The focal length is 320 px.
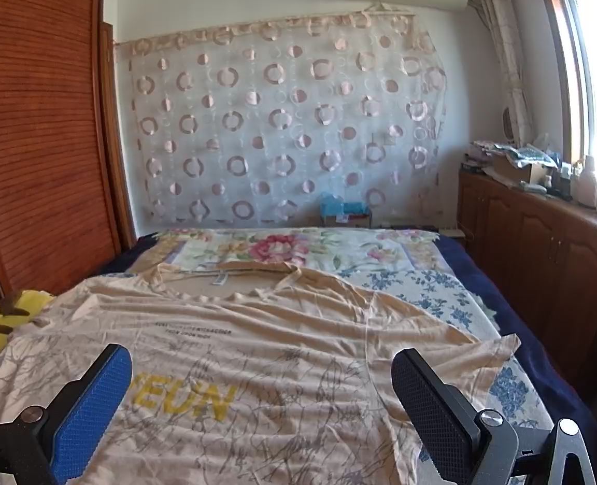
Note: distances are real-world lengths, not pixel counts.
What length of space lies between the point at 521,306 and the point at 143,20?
10.006 ft

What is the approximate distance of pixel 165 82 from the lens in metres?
1.917

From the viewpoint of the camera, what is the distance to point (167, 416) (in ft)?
0.788

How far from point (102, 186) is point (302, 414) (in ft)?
4.457

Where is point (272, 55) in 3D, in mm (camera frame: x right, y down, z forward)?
(-139, -1242, 1856)

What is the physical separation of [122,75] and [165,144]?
0.679 meters

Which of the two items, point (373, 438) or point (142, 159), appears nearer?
point (373, 438)

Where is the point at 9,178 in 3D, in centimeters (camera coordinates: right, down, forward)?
(-88.2, -21.6, 67.1)

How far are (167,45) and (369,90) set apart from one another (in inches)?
56.39

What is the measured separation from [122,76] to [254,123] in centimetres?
110.9

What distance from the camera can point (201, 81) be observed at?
6.296 feet

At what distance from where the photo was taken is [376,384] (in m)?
0.272

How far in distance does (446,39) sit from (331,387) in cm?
239.4

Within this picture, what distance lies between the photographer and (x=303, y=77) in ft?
6.255

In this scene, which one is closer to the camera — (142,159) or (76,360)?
(76,360)

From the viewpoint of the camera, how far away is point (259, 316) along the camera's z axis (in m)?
0.402

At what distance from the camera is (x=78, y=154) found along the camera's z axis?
102.7 centimetres

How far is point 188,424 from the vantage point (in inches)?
9.20

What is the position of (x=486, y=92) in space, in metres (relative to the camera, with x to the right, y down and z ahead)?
(1.407, -1.093, 1.858)

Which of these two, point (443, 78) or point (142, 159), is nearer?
point (443, 78)

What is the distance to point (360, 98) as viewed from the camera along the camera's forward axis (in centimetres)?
193.0

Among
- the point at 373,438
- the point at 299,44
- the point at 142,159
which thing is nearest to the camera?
the point at 373,438

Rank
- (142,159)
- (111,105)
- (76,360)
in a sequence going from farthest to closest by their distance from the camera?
(142,159), (111,105), (76,360)
